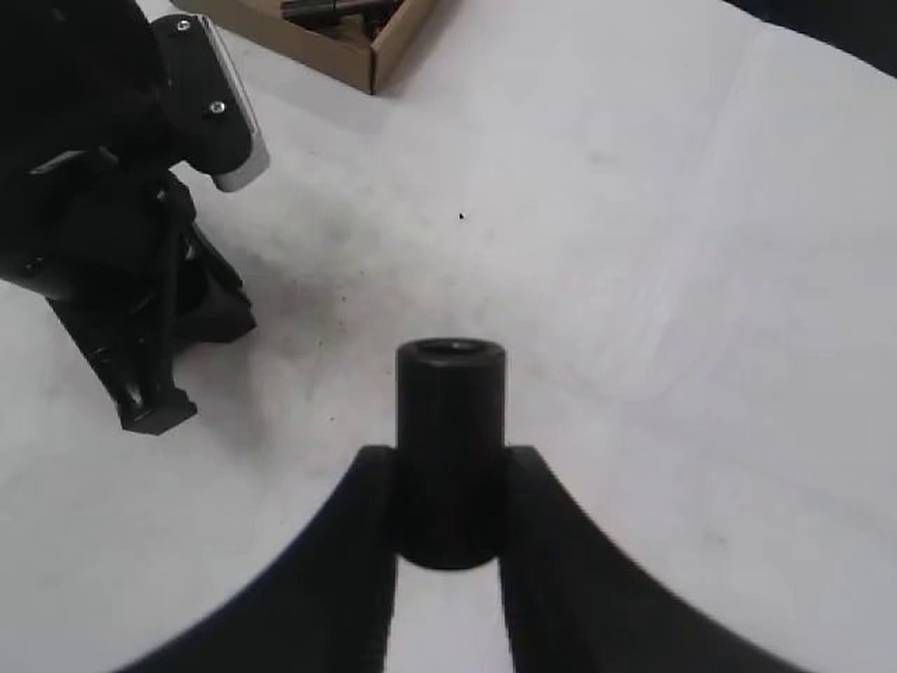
[request] From this photo, how wide is the black sleeve?
[reply] Maybe 1.7 centimeters.
[request] Please estimate the real-world length of the black sleeve, taking its longest visible dimension.
[reply] Roughly 3.7 centimeters at its longest.
[request] Could you estimate how far the black sleeve is from the camera?
[reply] The camera is 10.5 centimeters from the black sleeve.
